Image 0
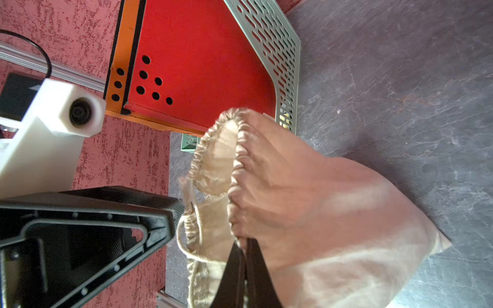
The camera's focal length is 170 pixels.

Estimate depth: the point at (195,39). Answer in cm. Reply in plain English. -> In camera coordinates, the point at (195,39) has a depth of 21.2 cm.
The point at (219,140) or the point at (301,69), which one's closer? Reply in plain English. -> Comparing how far the point at (301,69) and the point at (219,140) are from the camera, the nearer is the point at (219,140).
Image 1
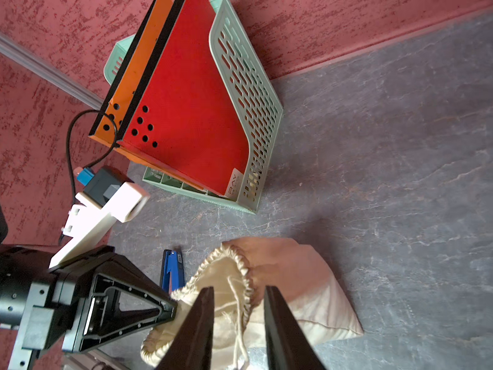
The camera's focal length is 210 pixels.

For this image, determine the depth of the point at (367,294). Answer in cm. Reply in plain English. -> As far as I can tell, the point at (367,294) is 34.6 cm from the camera.
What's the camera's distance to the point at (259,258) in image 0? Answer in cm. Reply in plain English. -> The point at (259,258) in image 0 has a depth from the camera of 7.8 cm.
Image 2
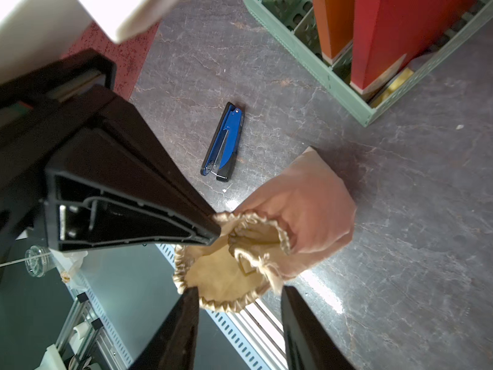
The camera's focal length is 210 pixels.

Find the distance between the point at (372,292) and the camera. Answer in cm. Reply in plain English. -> From where the picture was taken, the point at (372,292) is about 36.3 cm away.
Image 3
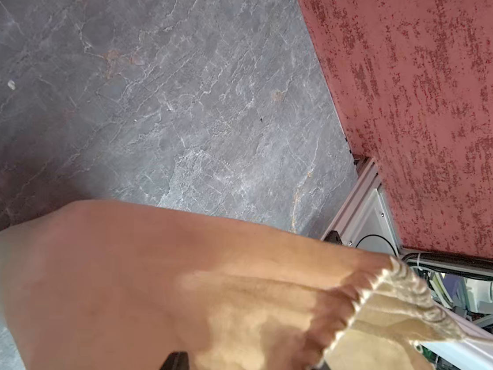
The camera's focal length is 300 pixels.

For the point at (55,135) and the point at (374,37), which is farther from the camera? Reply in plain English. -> Comparing the point at (374,37) and the point at (55,135), the more distant object is the point at (374,37).
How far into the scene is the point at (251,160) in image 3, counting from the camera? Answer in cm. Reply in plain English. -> The z-distance from the camera to the point at (251,160) in image 3 is 45.8 cm.
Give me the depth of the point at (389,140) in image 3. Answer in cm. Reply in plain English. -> Looking through the camera, the point at (389,140) in image 3 is about 65.4 cm away.
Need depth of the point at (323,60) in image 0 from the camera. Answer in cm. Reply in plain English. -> The distance from the camera to the point at (323,60) in image 0 comes out to 36.6 cm.
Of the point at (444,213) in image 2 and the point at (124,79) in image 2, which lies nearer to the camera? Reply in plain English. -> Out of the point at (444,213) in image 2 and the point at (124,79) in image 2, closest to the camera is the point at (444,213) in image 2.
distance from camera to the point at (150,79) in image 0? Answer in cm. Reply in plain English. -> The point at (150,79) in image 0 appears at a camera distance of 17.9 cm.
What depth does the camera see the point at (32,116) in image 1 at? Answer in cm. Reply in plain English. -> Seen from the camera, the point at (32,116) in image 1 lies at a depth of 57.9 cm.
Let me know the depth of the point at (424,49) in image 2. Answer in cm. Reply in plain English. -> Seen from the camera, the point at (424,49) in image 2 lies at a depth of 28.8 cm.
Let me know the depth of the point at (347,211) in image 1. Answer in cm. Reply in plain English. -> The camera sees the point at (347,211) in image 1 at a depth of 39.3 cm.
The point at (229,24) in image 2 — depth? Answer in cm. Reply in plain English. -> The photo places the point at (229,24) in image 2 at a depth of 44.9 cm.
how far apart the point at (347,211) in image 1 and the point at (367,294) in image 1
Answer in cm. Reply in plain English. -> A straight line from the point at (347,211) in image 1 to the point at (367,294) in image 1 would be 12.5 cm long.
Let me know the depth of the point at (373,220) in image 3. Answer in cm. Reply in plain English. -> Looking through the camera, the point at (373,220) in image 3 is about 71.2 cm away.
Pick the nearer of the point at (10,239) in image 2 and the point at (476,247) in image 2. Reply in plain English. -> In the comparison between the point at (10,239) in image 2 and the point at (476,247) in image 2, the closer to the camera is the point at (10,239) in image 2.
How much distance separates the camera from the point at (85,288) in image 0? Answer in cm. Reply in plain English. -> From where the picture was taken, the point at (85,288) in image 0 is about 8.8 cm away.
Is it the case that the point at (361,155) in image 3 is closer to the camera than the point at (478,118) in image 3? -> no
